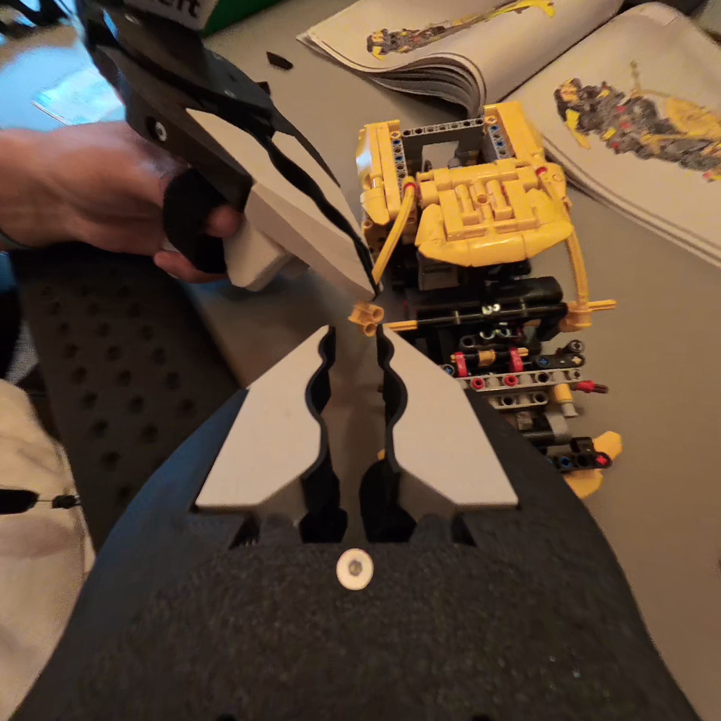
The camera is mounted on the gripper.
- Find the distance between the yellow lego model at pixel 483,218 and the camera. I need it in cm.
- 14.6 cm
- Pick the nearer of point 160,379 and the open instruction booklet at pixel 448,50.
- point 160,379
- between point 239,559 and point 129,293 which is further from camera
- point 129,293
